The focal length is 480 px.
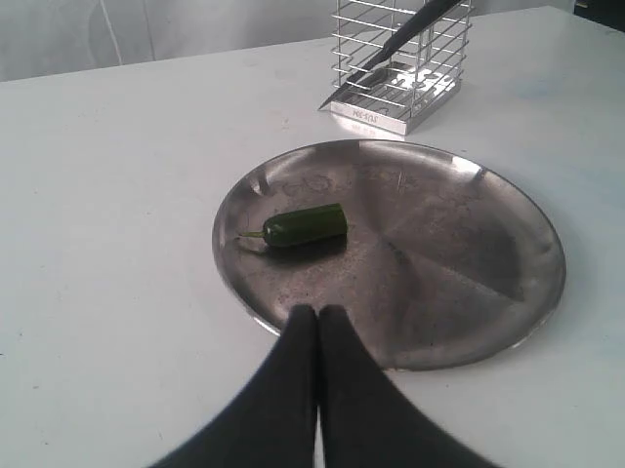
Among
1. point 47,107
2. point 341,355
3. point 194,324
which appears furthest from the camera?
point 47,107

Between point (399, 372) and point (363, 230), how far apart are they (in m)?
0.13

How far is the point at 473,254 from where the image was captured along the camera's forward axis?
360 mm

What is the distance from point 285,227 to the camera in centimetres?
35.3

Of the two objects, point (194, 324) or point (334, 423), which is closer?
point (334, 423)

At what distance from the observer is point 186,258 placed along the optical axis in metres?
0.36

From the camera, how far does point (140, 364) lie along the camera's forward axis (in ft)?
0.93

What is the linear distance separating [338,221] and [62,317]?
0.649 feet

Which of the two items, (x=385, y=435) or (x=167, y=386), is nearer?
(x=385, y=435)

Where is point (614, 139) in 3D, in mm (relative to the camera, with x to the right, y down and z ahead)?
(325, -78, 520)

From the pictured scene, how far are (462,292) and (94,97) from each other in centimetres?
49.9

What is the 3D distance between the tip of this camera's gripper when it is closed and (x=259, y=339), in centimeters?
18.9

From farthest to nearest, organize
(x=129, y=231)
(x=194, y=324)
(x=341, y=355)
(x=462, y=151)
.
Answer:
(x=462, y=151) → (x=129, y=231) → (x=194, y=324) → (x=341, y=355)

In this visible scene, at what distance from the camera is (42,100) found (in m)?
0.59

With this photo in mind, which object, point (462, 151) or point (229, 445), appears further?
point (462, 151)

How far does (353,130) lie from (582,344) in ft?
1.04

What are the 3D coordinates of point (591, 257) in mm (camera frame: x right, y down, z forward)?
(210, 34, 364)

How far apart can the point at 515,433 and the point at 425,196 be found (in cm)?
21.2

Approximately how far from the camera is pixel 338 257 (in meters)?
0.35

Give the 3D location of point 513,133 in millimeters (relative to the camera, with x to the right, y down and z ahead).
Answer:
(222, -87, 533)

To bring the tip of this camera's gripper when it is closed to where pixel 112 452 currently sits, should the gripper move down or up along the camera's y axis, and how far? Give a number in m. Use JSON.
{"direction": "down", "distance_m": 0.089}

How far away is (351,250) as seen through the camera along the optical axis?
0.36m

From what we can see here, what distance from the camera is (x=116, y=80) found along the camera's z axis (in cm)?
64.8

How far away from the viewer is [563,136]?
1.731 ft

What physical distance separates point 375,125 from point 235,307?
299mm

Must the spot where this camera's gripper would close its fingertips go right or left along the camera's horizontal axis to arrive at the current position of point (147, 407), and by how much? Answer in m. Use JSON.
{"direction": "left", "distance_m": 0.090}

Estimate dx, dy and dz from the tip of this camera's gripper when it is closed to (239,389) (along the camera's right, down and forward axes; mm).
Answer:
(-42, 68, 153)
